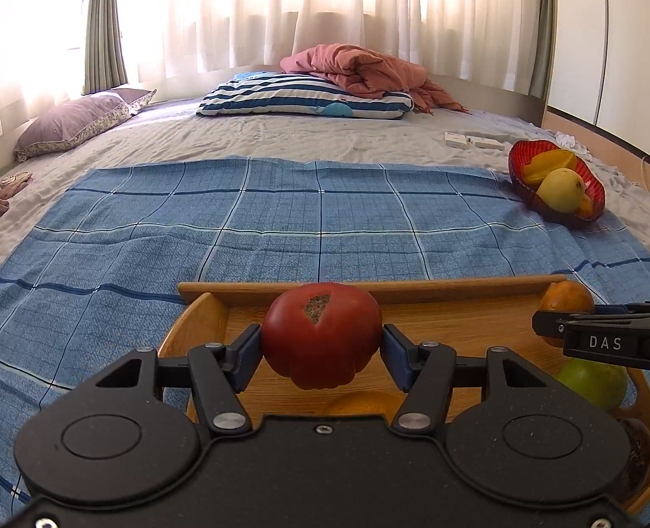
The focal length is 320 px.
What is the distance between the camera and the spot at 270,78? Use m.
0.952 metres

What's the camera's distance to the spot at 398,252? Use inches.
12.7 inches

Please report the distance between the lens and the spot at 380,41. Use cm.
120.6 centimetres

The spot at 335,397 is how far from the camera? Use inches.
7.3 inches

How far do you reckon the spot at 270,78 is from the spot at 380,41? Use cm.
66.1 centimetres

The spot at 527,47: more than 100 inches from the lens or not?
No

